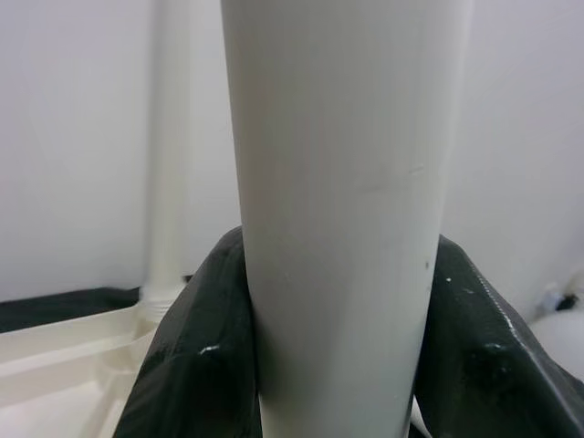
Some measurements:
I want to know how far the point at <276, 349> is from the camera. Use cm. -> 6.5 cm
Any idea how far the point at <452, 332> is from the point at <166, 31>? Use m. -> 0.339 m
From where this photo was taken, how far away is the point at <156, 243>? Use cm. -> 38.3 cm
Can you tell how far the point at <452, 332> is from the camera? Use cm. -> 5.8 cm
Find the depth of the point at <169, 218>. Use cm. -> 38.3 cm
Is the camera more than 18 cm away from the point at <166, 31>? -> yes
